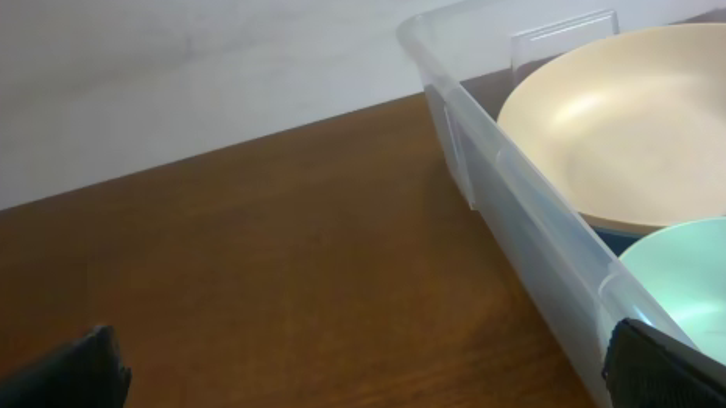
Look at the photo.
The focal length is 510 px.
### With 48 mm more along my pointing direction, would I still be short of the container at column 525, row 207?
yep

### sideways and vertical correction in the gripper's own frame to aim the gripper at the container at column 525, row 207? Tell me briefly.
Go 58 mm right and 23 mm down.

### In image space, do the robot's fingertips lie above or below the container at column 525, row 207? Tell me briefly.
The robot's fingertips appear below the container at column 525, row 207 in the picture.

